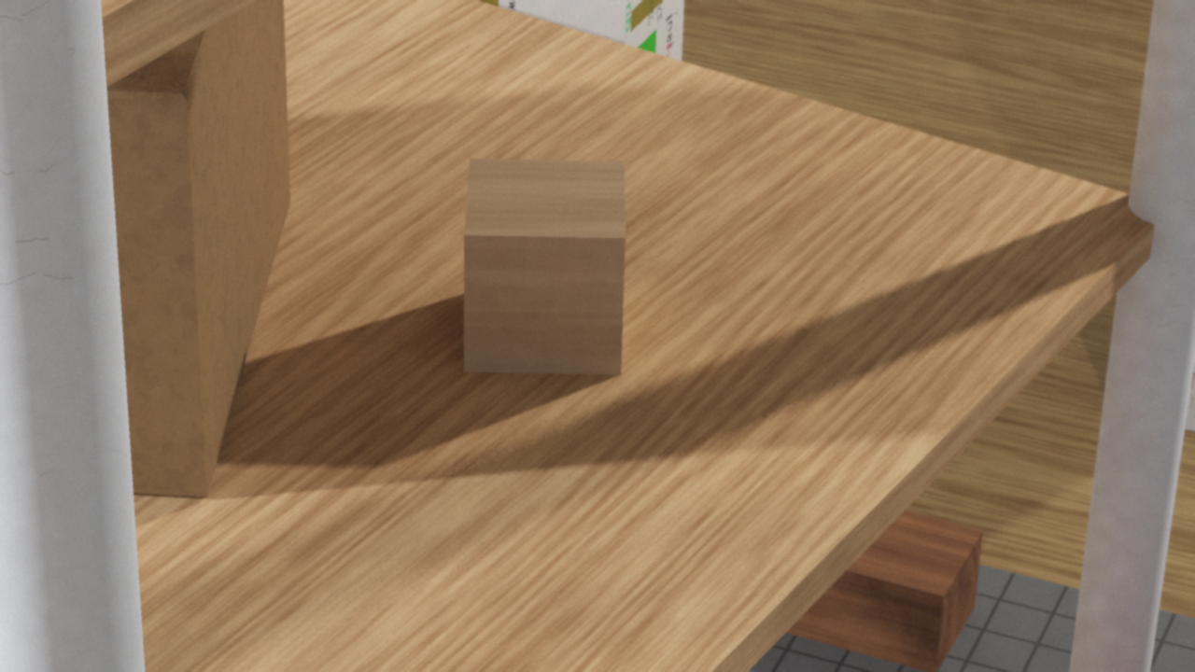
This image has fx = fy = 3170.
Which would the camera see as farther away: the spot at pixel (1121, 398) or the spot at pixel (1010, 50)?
spot at pixel (1010, 50)
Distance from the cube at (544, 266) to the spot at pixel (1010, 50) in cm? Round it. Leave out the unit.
263
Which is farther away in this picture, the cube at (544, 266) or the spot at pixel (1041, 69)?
spot at pixel (1041, 69)
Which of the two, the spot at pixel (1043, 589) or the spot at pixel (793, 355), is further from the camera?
spot at pixel (1043, 589)
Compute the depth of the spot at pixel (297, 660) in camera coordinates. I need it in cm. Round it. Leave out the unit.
52
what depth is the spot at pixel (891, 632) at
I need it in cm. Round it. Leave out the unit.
82
